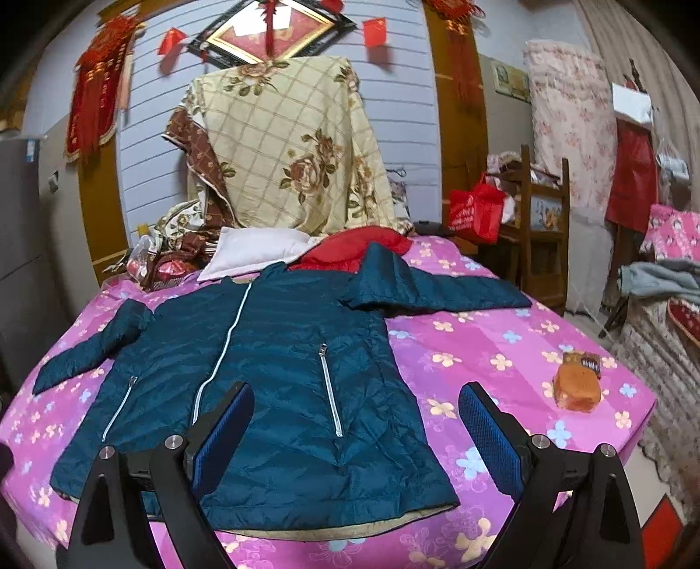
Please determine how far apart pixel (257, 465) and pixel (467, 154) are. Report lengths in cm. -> around 164.3 cm
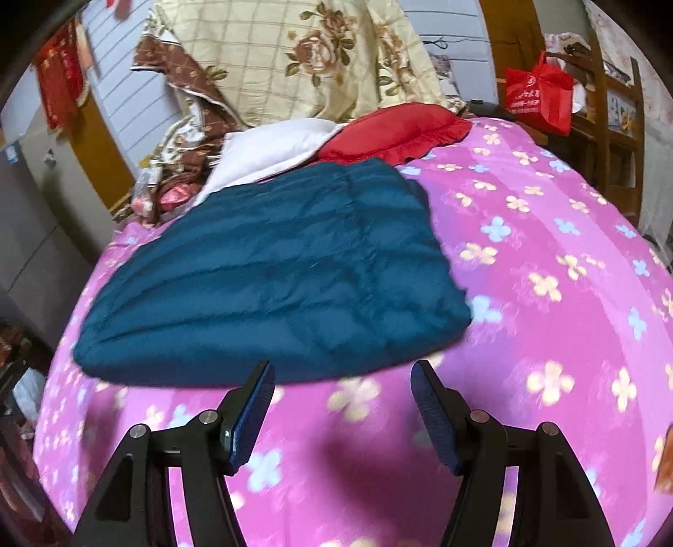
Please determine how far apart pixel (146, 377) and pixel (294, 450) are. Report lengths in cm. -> around 18.6 cm
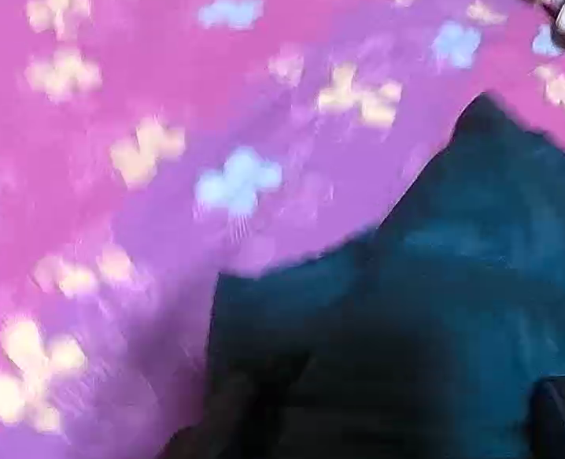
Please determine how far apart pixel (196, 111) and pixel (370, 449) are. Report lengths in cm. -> around 18.4 cm
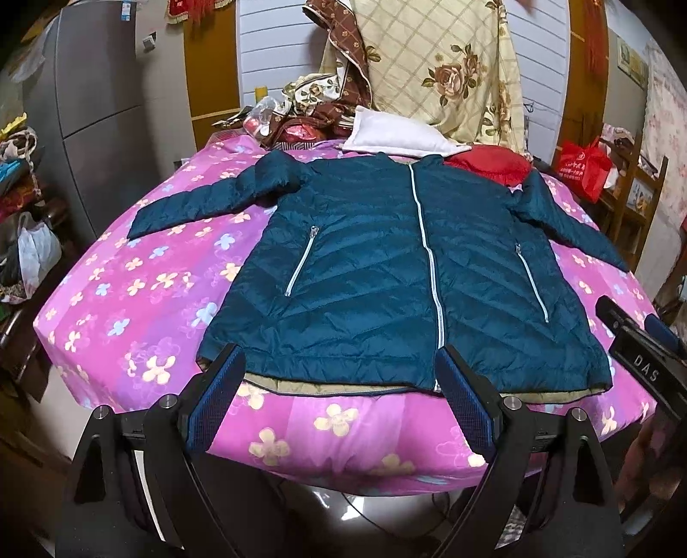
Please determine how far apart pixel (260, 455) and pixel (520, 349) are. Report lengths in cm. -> around 28.8 cm
